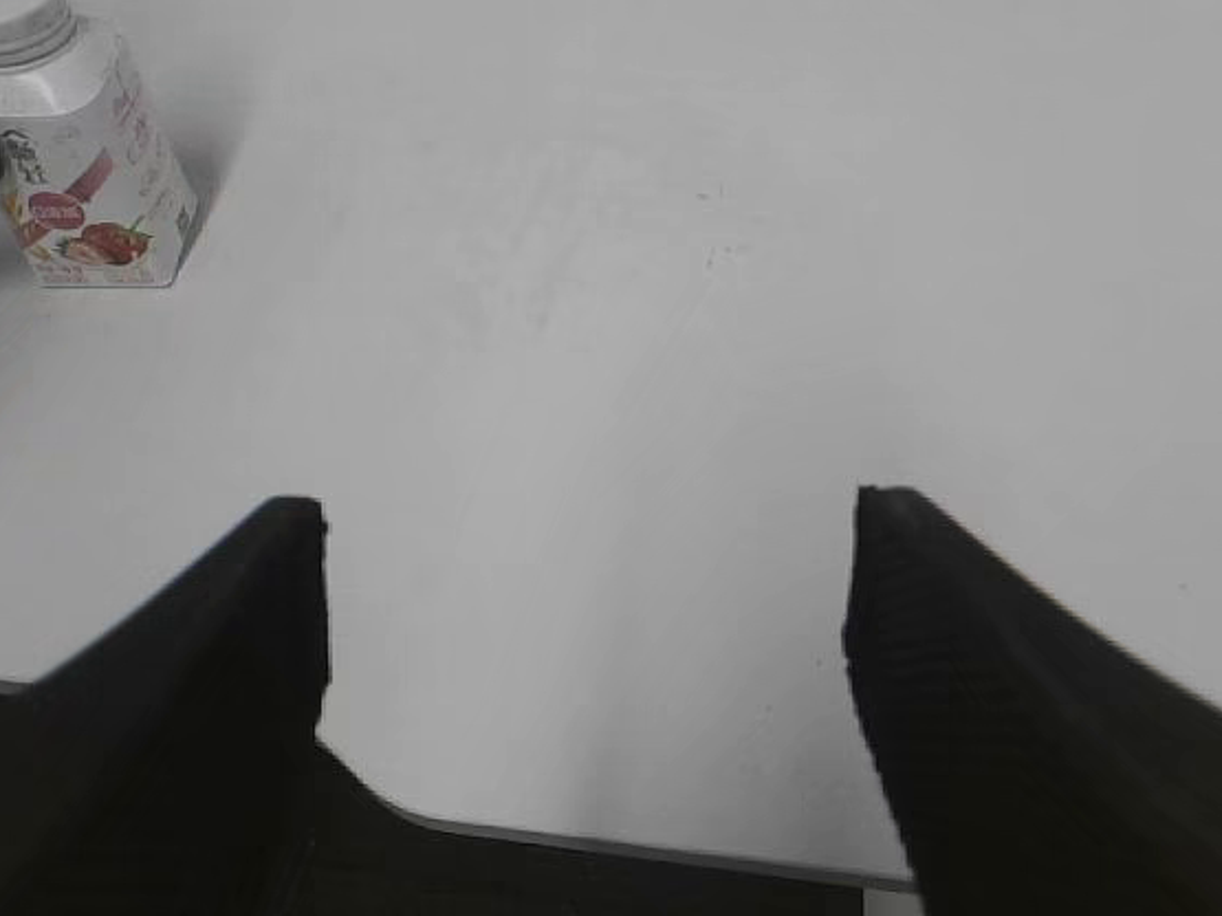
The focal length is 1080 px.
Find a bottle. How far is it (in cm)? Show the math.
Location: (80, 157)
Edge pixels: (3, 164), (142, 85)
Apparent size = √((142 − 3)² + (164 − 85)²) = 160 px
Physical size ≈ 5.6 cm
Depth = focal length × physical size / apparent size = 1080 × 5.6 / 160 = 37.8 cm
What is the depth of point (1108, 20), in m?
0.53
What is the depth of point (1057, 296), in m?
0.43
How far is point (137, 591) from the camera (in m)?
0.36
